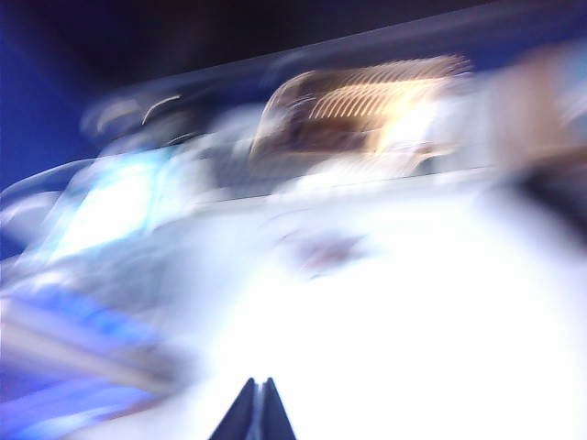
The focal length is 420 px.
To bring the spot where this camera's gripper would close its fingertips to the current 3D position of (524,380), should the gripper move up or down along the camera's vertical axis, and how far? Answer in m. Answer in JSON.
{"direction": "down", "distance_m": 0.104}

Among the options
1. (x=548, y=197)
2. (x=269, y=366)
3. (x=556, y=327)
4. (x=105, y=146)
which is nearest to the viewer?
(x=556, y=327)

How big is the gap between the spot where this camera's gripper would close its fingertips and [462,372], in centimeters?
35.0

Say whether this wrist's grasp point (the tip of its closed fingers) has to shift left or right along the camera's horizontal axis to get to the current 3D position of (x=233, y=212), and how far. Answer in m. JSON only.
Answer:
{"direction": "left", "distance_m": 0.087}

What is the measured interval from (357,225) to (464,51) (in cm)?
25.6

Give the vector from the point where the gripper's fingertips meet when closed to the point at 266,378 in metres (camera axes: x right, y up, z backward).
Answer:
(-0.027, -0.142, -0.373)

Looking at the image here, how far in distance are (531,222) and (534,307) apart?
9.7cm

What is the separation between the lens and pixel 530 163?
17.96 inches

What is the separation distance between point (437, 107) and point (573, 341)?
0.940 feet

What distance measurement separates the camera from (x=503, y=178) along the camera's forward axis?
0.49m

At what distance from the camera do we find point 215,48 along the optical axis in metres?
0.52

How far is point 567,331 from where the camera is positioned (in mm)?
372

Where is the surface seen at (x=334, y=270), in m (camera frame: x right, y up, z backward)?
(0.043, -0.064, -0.509)

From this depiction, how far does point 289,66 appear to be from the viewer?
53.0cm

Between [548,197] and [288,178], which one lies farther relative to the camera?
[288,178]

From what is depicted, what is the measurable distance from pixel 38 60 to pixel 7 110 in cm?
11.0

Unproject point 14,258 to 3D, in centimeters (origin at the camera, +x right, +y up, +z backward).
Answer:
(-46.3, -6.4, -68.1)

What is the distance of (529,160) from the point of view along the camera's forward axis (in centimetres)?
45.8

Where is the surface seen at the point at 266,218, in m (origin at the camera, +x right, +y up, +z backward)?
(-0.047, 0.000, -0.608)

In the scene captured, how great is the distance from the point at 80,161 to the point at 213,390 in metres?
0.53

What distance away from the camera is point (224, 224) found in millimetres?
639

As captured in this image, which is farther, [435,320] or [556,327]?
[435,320]

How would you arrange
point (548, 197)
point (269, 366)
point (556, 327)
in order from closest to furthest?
point (556, 327) < point (548, 197) < point (269, 366)

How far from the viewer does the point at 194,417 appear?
48.0cm

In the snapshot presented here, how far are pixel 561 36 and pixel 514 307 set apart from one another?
0.34m

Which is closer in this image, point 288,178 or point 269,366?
point 269,366

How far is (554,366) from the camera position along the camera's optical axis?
14.20 inches
